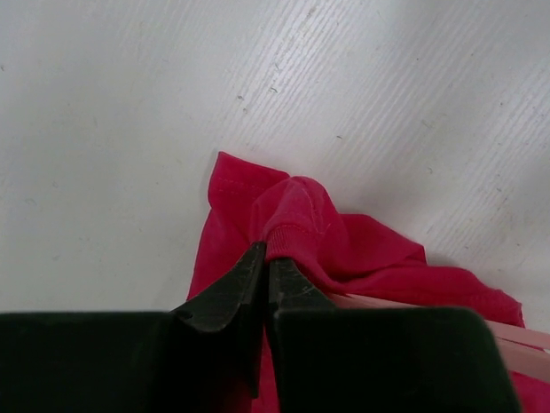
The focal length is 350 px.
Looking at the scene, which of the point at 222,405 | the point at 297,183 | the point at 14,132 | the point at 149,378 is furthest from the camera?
the point at 14,132

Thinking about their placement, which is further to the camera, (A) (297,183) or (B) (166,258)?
(B) (166,258)

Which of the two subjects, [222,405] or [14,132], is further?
[14,132]

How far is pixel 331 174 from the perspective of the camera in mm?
198

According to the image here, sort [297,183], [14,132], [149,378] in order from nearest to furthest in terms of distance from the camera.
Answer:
[149,378]
[297,183]
[14,132]

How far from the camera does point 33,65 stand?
202 millimetres

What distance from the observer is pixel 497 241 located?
0.197 m

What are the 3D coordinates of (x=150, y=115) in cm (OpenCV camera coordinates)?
(-7.2, -5.3, 20.1)

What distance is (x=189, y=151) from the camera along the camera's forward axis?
203 millimetres

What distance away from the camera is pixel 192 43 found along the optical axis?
19.2 centimetres

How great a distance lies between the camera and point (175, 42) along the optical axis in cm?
19.3

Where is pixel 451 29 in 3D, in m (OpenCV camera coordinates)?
(0.092, -0.092, 0.179)

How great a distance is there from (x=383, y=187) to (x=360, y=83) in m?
0.059

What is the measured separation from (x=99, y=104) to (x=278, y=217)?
0.133 metres

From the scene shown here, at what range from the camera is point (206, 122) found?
0.199 m

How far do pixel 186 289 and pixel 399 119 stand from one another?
0.162 metres

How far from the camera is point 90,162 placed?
0.689 ft

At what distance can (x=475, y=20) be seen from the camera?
177 mm

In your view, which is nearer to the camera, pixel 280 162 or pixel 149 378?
pixel 149 378

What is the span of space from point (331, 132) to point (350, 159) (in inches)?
0.73

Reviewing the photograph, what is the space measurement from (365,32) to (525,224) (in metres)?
0.140

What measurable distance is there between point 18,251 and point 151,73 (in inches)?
5.74

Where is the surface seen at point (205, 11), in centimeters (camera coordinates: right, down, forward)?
(-3.8, -10.5, 18.8)
